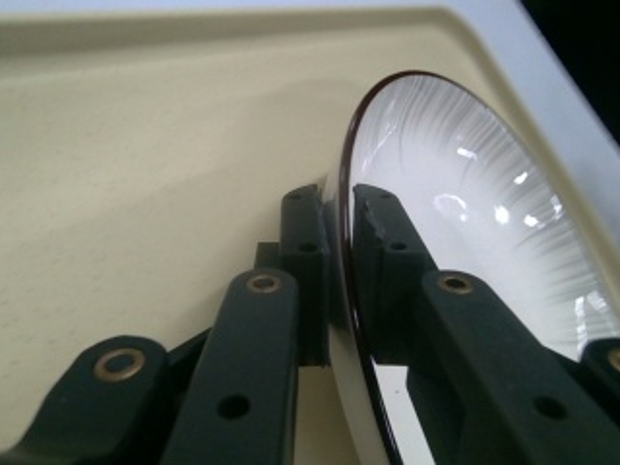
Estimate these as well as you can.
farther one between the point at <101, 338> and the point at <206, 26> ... The point at <206, 26>.
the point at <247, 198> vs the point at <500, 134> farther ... The point at <500, 134>.
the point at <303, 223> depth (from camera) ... 97 mm.
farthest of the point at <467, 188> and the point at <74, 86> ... The point at <467, 188>.
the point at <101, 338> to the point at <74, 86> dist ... 72 mm.
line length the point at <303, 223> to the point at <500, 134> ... 129 mm.
